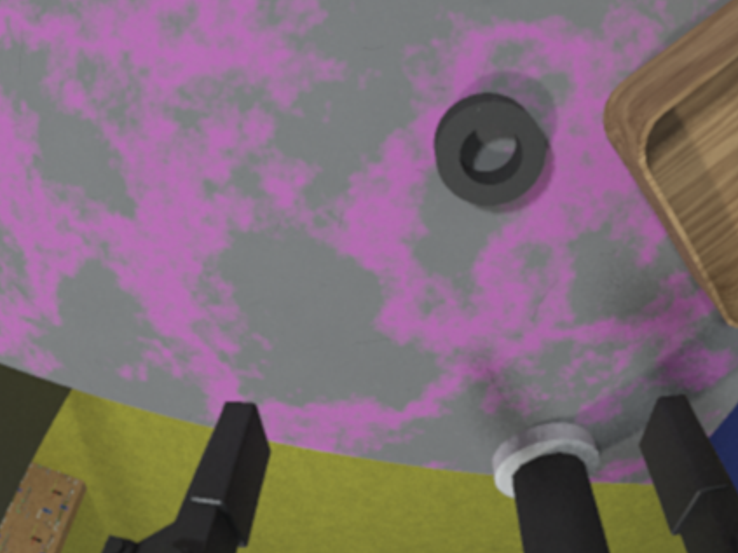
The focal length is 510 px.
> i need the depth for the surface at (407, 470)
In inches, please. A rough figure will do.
~69 inches
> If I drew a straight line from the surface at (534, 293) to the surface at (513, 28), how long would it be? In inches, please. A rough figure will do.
~6 inches
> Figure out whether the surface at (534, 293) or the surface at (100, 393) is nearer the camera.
the surface at (534, 293)
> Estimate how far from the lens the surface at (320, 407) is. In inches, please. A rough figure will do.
~15 inches
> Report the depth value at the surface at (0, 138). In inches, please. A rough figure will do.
~11 inches
